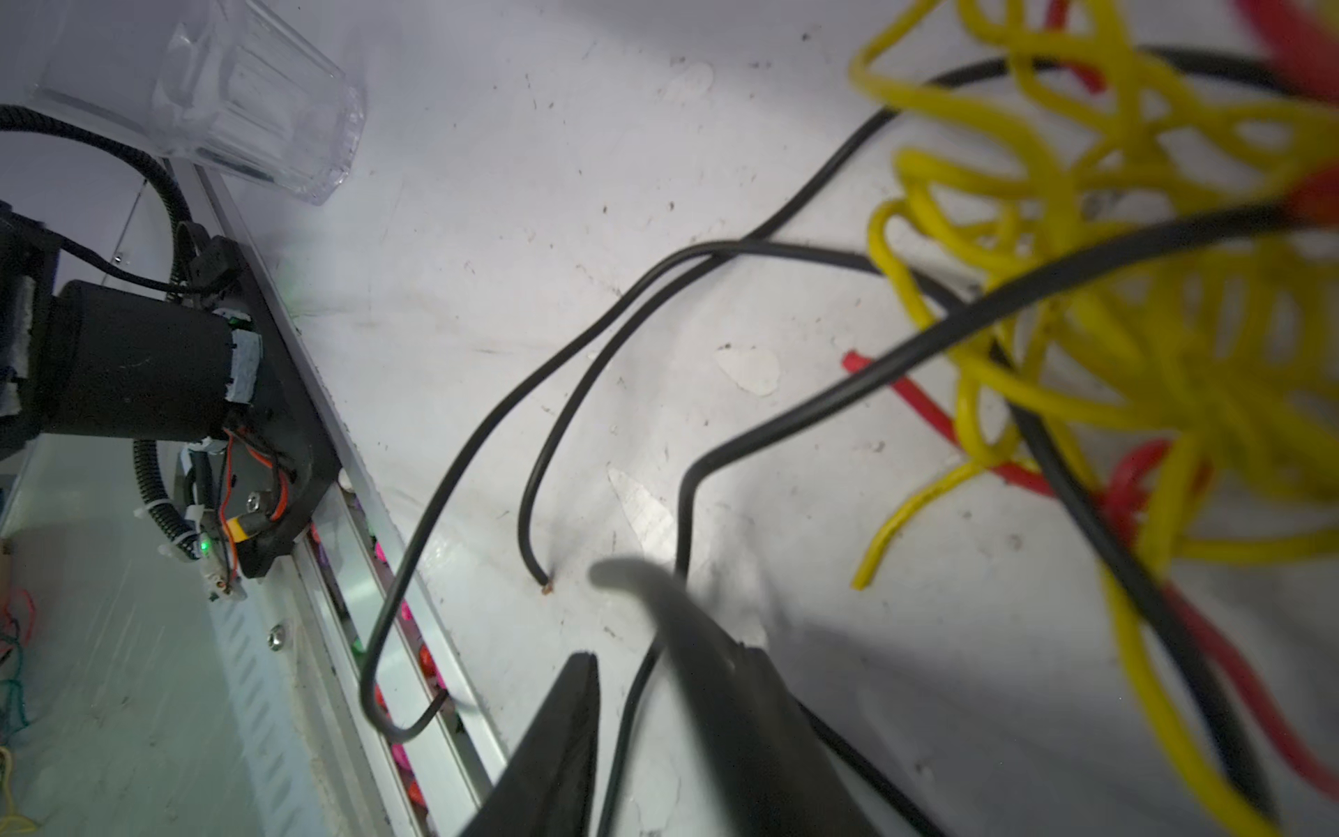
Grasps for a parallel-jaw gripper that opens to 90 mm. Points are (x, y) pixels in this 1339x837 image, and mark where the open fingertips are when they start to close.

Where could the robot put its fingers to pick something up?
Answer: [[424, 608], [474, 686]]

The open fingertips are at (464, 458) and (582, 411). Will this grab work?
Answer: Yes

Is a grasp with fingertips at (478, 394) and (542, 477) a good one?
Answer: Yes

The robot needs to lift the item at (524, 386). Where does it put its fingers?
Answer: [[478, 454], [571, 397]]

